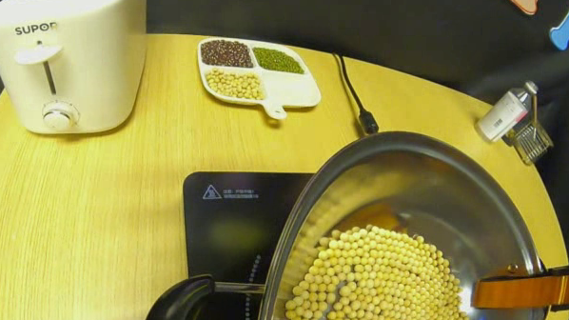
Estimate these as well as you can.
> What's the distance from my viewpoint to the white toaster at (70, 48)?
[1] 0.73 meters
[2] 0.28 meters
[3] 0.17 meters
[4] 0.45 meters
[3]
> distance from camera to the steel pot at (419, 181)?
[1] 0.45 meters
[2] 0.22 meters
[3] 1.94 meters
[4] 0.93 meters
[2]
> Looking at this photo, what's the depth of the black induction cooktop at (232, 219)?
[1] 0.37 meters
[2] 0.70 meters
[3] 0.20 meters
[3]
